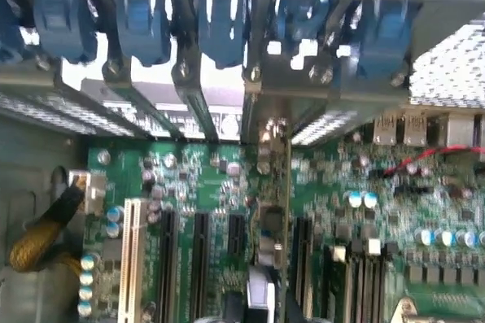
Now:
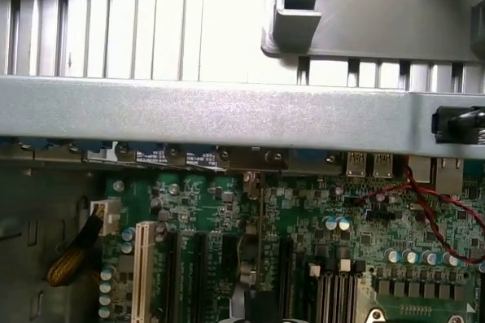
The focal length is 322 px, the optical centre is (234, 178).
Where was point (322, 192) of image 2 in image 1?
[343, 164]
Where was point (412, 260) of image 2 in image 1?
[447, 242]
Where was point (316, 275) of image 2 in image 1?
[342, 259]
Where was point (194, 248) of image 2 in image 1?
[195, 230]
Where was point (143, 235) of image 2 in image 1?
[133, 214]
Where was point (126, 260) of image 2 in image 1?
[112, 246]
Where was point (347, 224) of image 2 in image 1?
[372, 200]
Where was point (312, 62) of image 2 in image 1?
hidden
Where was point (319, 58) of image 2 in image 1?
hidden
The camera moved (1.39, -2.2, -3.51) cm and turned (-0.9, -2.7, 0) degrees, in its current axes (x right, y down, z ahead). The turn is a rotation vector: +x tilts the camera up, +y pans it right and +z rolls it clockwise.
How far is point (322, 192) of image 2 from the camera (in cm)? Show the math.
In image 1: (343, 164)
Lens distortion: small
Corrected for the turn = (343, 164) rotated by (0.9, 2.7, 0) degrees = (360, 159)
Shift in x = 360 - 322 = 38 px
Pixels from centre = 360 - 234 = 126 px
Depth = (focal length * move right - pixels from centre * move ahead) / shift = (322 * 1.39 - 126 * (-3.51)) / 38 = (447.58 - (-442.26)) / 38 = 889.84 / 38 = 23.4 cm
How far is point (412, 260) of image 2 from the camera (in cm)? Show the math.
In image 1: (447, 242)
Lens distortion: small
Corrected for the turn = (447, 242) rotated by (0.9, 2.7, 0) degrees = (469, 239)
Shift in x = 469 - 412 = 57 px
Pixels from centre = 469 - 234 = 235 px
Depth = (focal length * move right - pixels from centre * move ahead) / shift = (322 * 1.39 - 235 * (-3.51)) / 57 = (447.58 - (-824.85)) / 57 = 1272.43 / 57 = 22.3 cm
